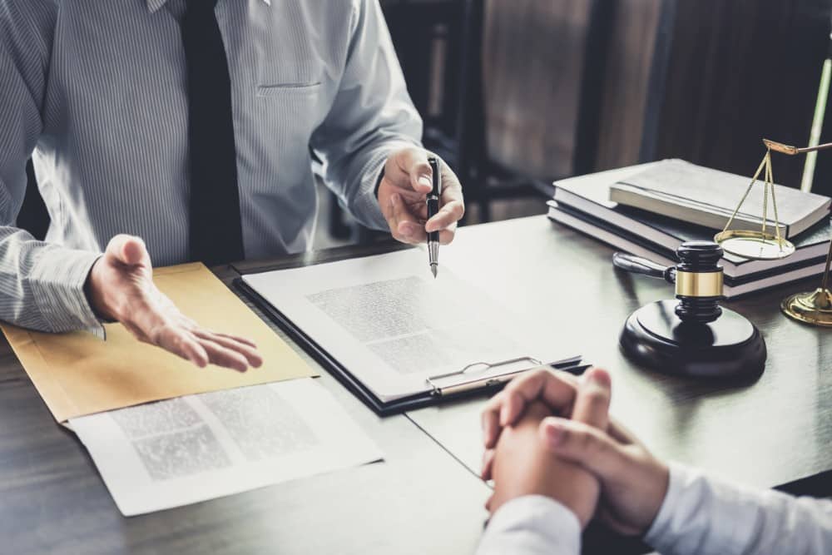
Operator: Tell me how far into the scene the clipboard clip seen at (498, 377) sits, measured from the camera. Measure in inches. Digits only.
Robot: 42.0
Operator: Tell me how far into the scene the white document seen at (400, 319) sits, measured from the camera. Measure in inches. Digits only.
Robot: 45.3
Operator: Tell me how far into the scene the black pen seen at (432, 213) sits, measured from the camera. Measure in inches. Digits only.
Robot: 49.0
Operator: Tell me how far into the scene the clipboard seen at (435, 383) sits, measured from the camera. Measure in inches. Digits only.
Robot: 41.5
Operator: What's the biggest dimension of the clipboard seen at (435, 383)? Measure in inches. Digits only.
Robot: 11.2
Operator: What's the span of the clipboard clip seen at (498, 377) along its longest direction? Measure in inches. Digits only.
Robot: 5.0
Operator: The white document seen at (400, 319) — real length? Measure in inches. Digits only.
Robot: 11.1
